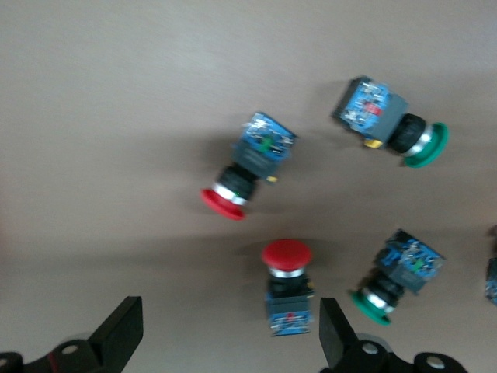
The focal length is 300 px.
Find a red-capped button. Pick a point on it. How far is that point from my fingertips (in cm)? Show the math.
Where the fingertips would meet: at (232, 303), depth ≈ 16.4 cm
Red-capped button: at (287, 256), depth ≈ 24.4 cm
Ahead = object depth - fingertip depth = 24.4 - 16.4 = 8.0 cm
Right of the fingertips ≈ 4.0 cm
Down from the fingertips ≈ -0.9 cm
Total distance = √(ahead² + right² + down²) = √(8.0² + 4.0² + (-0.9)²) = 9.0 cm
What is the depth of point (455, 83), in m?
0.24
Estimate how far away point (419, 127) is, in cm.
21.5
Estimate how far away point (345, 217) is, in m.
0.26
